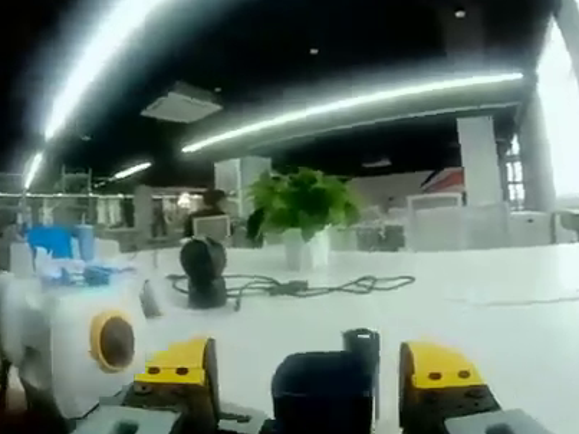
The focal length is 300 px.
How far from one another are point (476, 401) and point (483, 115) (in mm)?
4960

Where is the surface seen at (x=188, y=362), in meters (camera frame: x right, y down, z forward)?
(-0.034, 0.048, 0.088)

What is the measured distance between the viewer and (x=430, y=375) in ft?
0.25

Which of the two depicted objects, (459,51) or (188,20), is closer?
(188,20)

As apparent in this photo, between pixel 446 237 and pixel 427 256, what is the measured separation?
672 millimetres

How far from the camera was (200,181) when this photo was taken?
506.1 cm

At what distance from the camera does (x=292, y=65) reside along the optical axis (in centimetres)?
298.1

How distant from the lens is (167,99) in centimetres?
323.7

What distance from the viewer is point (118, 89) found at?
2.98 meters

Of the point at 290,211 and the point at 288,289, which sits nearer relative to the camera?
the point at 288,289

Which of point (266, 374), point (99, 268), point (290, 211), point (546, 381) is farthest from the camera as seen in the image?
point (290, 211)

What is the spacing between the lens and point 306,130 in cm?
442.1

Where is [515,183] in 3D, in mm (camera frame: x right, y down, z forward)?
(3450, -474, 3723)

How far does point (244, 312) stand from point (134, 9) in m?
2.47

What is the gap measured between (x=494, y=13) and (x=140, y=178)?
17.809 ft

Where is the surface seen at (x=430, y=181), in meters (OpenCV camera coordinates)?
(2.245, -0.548, 4.477)

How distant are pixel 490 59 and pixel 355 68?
1619 mm

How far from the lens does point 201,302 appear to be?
557mm

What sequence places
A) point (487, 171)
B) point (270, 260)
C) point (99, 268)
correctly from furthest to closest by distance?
1. point (487, 171)
2. point (270, 260)
3. point (99, 268)

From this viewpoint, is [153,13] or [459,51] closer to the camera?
[153,13]

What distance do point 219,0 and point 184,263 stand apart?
2.26m

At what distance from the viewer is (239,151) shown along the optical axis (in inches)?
195.67

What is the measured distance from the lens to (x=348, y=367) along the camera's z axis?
0.08 metres
